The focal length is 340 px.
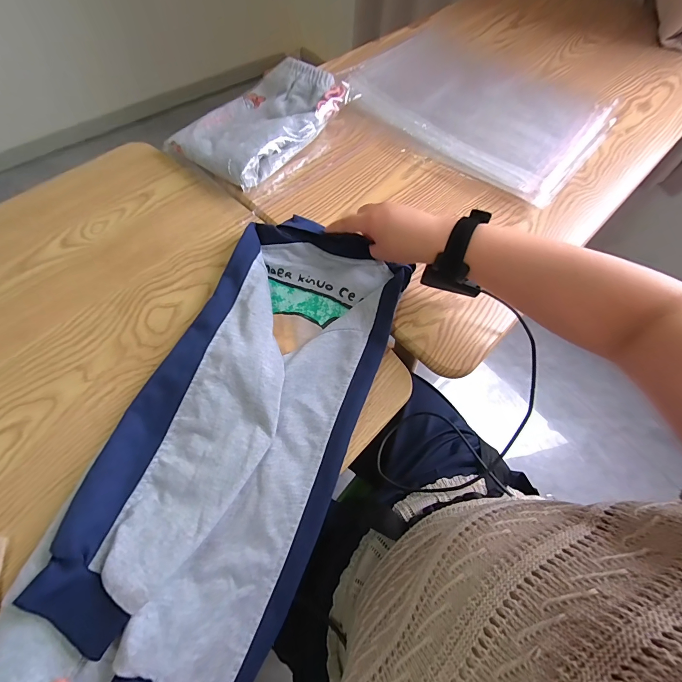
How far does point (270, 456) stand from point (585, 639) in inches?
10.67

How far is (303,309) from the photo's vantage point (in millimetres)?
427

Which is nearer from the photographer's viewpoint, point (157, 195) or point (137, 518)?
point (137, 518)

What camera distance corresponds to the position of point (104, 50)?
1776 millimetres

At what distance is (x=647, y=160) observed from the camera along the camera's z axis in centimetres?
59.4

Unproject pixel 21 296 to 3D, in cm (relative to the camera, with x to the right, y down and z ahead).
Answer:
(-40.3, -5.7, 42.7)

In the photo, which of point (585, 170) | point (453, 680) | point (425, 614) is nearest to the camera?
point (453, 680)

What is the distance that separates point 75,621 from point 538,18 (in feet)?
4.280

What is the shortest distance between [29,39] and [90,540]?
246.7cm

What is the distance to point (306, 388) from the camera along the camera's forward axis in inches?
15.16

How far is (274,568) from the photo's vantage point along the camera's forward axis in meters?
0.314

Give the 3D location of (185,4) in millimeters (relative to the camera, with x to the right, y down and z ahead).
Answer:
(-811, -1751, 1768)

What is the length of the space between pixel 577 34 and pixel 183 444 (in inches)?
45.43

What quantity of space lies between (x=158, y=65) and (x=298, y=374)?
94.42 inches

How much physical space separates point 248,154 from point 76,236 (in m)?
0.263

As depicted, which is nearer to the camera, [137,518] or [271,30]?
[137,518]

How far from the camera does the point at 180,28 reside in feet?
5.979

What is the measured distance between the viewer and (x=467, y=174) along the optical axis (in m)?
0.544

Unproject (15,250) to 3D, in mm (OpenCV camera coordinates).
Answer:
(-442, -123, 461)

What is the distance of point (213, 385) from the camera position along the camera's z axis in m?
0.356

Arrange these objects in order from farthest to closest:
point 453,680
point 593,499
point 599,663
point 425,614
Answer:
point 593,499 > point 425,614 > point 453,680 > point 599,663

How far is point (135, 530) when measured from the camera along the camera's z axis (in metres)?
0.303

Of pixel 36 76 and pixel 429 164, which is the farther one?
pixel 36 76
